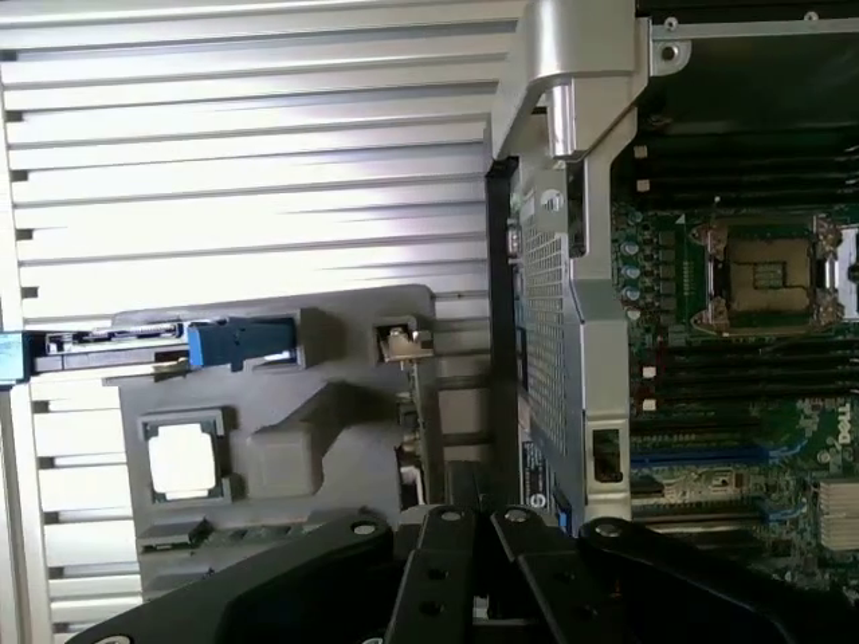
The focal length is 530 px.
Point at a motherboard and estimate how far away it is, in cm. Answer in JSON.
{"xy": [734, 228], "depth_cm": 33.9}
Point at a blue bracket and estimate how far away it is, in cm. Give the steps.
Position in the image: (231, 341)
Endpoints: (241, 318), (241, 368)
Apparent size = 368 - 318 = 50 px
True size ≈ 2.2 cm
Distance from the camera = focal length × true size / apparent size = 530 × 2.2 / 50 = 23.3 cm
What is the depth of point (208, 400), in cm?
35.0
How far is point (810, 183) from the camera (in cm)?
33.8
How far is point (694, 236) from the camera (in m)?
0.34
